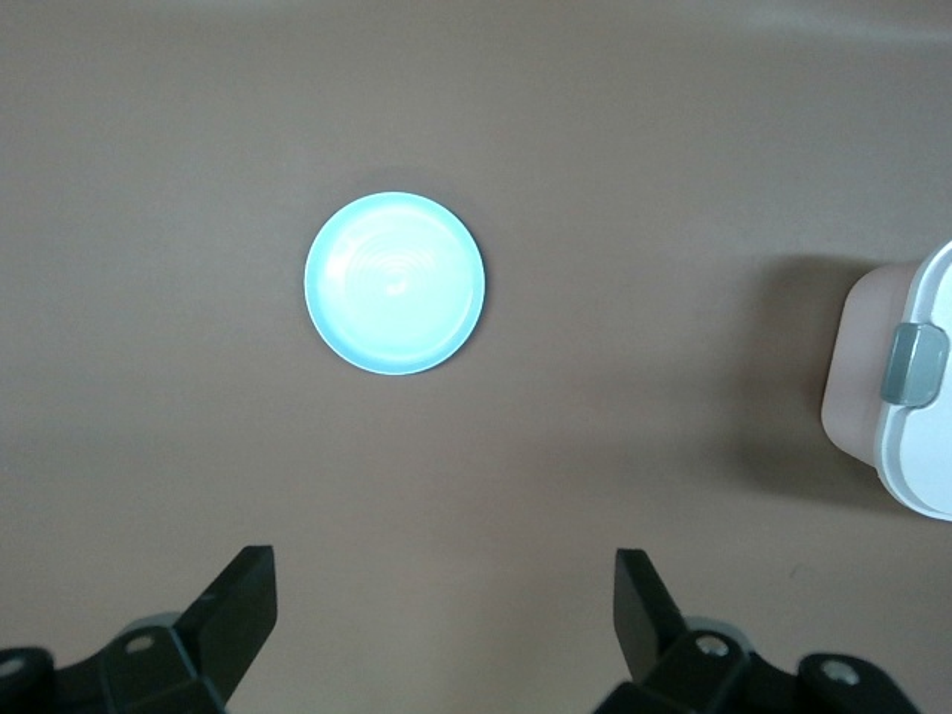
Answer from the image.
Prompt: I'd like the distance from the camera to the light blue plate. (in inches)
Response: The depth of the light blue plate is 23.7 inches.

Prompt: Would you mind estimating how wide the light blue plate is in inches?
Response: In reality, the light blue plate is 7.3 inches wide.

